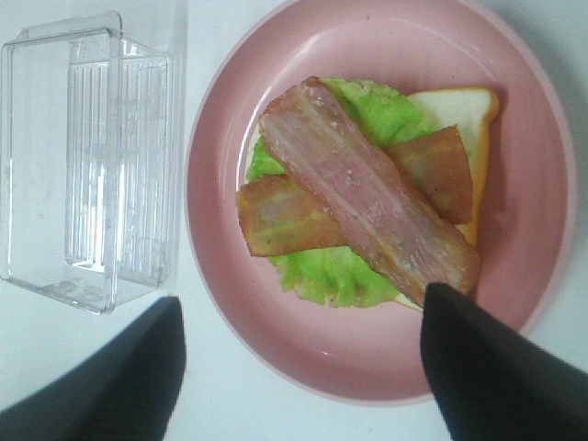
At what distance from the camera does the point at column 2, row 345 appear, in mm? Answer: 467 mm
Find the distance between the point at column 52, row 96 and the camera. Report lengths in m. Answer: 0.400 m
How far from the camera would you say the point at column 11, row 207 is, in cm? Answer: 37.9 cm
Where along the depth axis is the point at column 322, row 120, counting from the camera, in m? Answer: 0.229 m
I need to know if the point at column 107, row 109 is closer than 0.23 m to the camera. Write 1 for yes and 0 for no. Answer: 0
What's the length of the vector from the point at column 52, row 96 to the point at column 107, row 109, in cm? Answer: 7.6 cm
